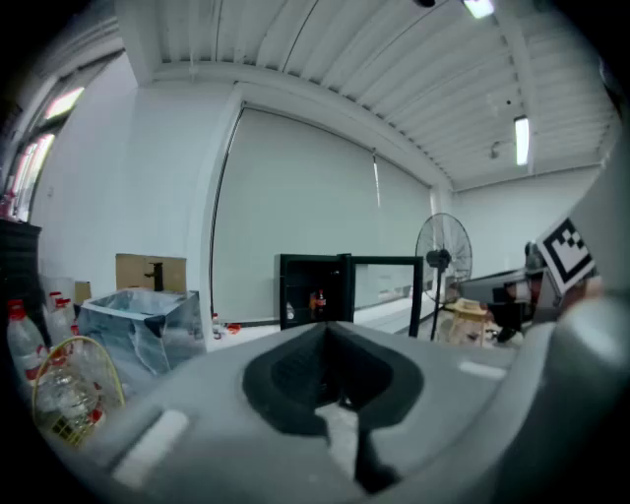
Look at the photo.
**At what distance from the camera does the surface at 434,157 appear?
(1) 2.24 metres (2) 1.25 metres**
1

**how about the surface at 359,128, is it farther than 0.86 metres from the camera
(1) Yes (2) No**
1

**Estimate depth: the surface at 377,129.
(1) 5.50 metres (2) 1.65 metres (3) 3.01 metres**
2

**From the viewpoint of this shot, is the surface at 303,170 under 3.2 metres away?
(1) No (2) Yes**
2

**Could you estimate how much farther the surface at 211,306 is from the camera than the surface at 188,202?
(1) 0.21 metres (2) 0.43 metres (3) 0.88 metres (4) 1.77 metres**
1

